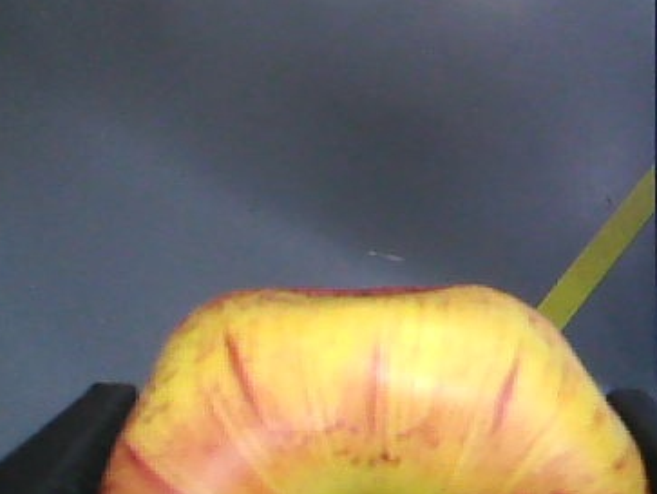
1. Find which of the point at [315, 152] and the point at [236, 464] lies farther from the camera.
the point at [315, 152]
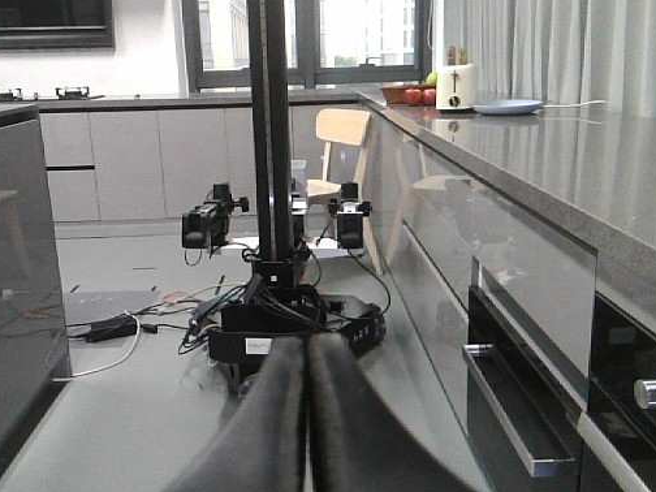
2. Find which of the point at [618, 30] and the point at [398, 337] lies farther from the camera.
the point at [398, 337]
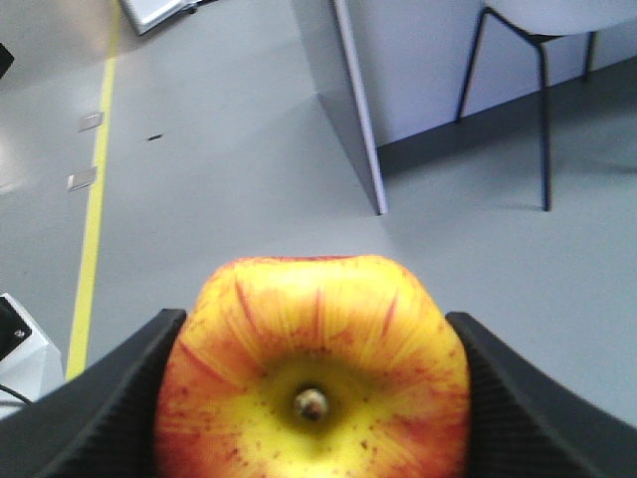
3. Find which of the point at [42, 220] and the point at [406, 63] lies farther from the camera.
the point at [42, 220]
